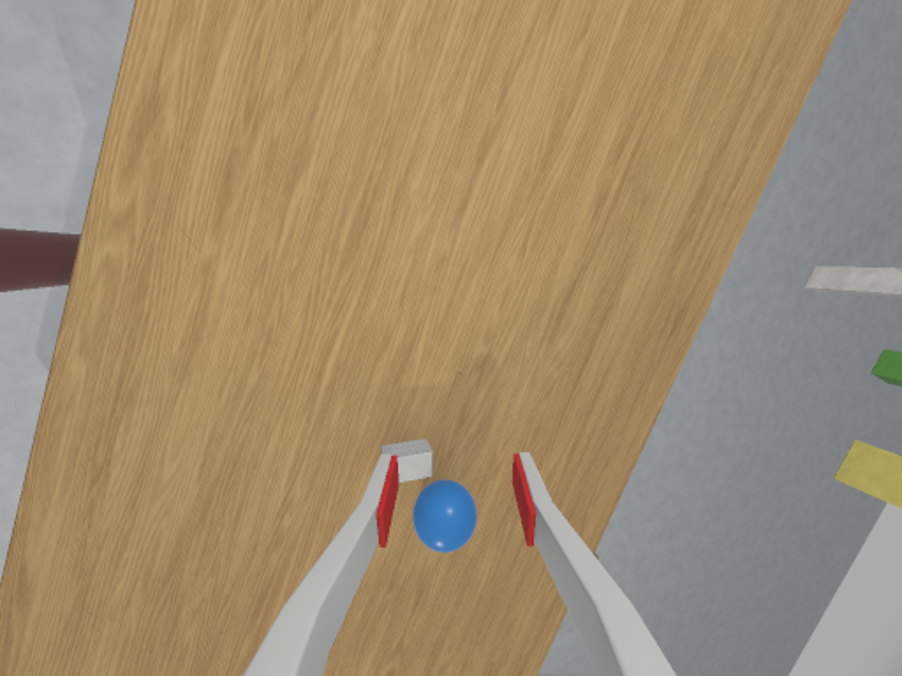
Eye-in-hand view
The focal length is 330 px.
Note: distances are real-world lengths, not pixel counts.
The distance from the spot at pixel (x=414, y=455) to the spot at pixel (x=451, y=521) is 71 mm.
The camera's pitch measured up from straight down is 23°.
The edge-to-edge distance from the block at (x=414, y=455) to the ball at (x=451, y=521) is 12 mm.
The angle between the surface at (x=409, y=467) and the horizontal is 0°.
